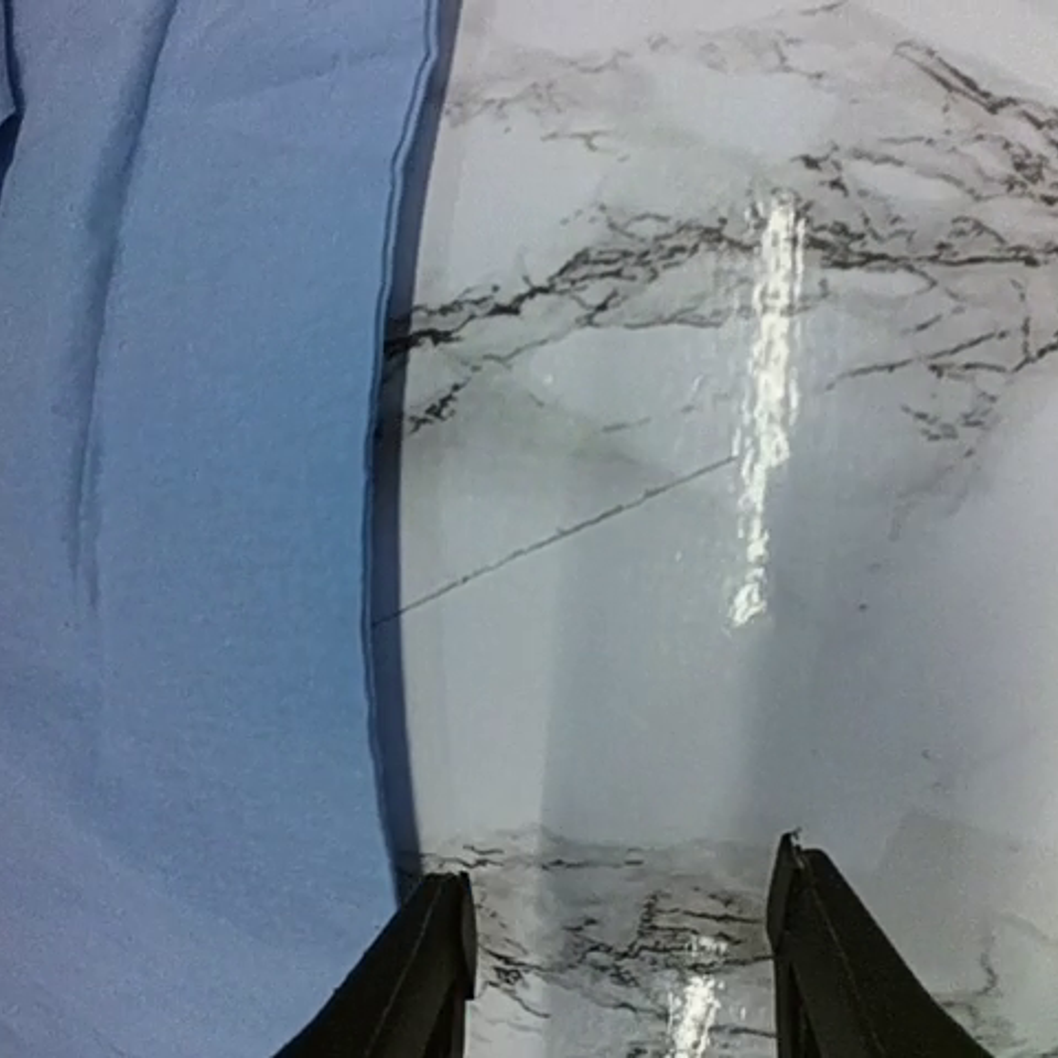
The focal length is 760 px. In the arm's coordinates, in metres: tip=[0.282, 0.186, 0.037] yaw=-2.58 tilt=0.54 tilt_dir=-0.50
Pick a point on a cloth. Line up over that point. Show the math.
Cloth: at (144, 721)
Going straight down, the gripper lands at: (649, 829)
Gap right in the picture ≈ -0.120 m
Gap up in the picture ≈ 0.007 m
Picture right, in the arm's axes = (cos(yaw), sin(yaw)) = (cos(-2.58), sin(-2.58)) = (-0.846, -0.533)
Picture up, in the arm's axes = (-sin(yaw), cos(yaw)) = (0.533, -0.846)
Move = gap right × picture right + gap up × picture up = -0.120 × (-0.846, -0.533) + 0.007 × (0.533, -0.846) = (0.105, 0.058) m
Target = tip + move = (0.282, 0.186) + (0.105, 0.058) = (0.387, 0.244) m
Distance to move = √(0.105² + 0.058²) = 0.120 m
Lined up before moving (within 0.02 m)? 0.120 ≥ 0.02, so no
